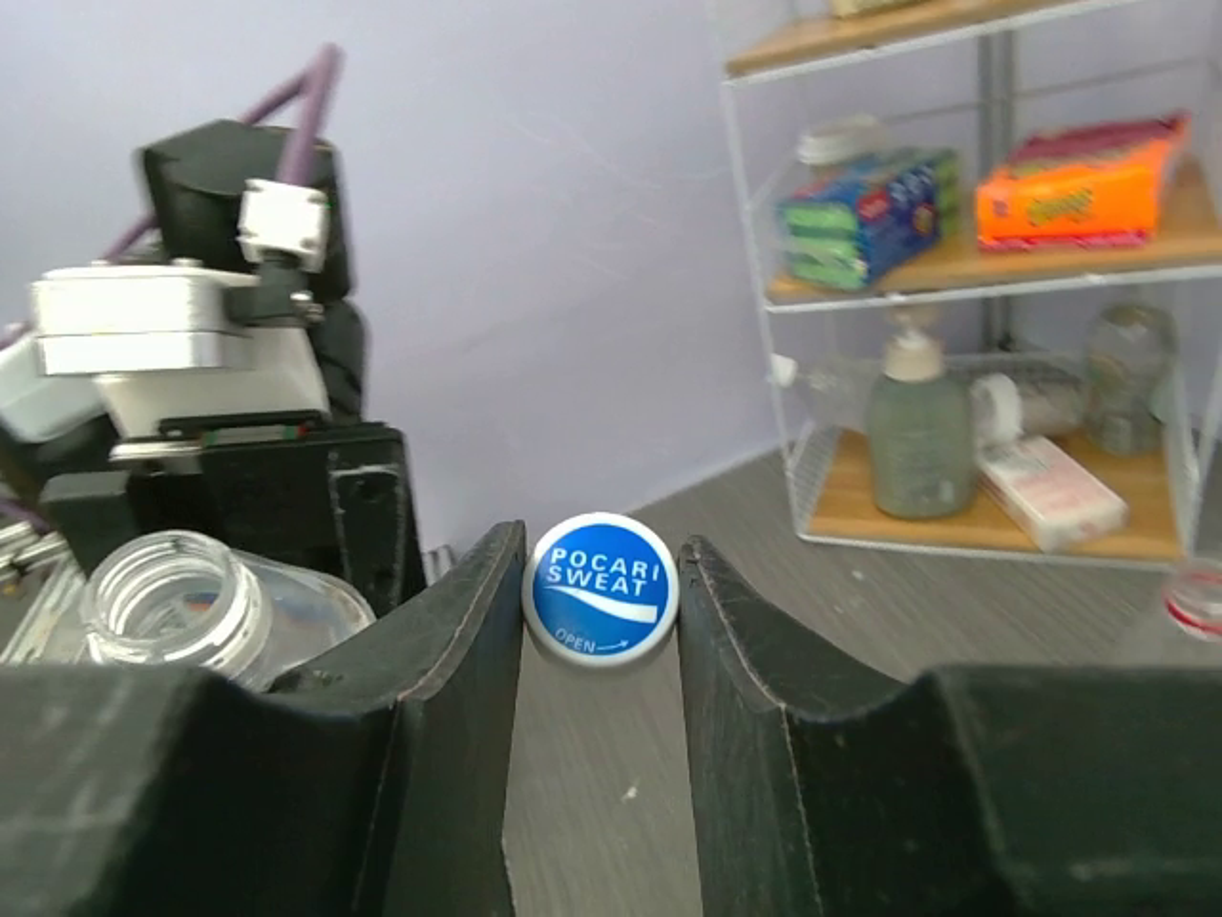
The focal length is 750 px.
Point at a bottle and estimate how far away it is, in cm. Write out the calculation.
Position in the image: (919, 415)
Edges: (868, 418), (971, 409)
Size in pixels = √((971 − 868)² + (418 − 409)²) = 103 px
Real size ≈ 8.1 cm
Distance from the camera = focal length × real size ÷ size in pixels = 750 × 8.1 ÷ 103 = 59.0 cm
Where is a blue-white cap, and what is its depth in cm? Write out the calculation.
Position in the image: (600, 587)
Edges: (600, 512), (600, 667)
Size in pixels = 667 − 512 = 155 px
Real size ≈ 2.8 cm
Distance from the camera = focal length × real size ÷ size in pixels = 750 × 2.8 ÷ 155 = 13.5 cm
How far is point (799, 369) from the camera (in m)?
0.70
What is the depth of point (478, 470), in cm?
82.9
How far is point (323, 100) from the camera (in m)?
0.22
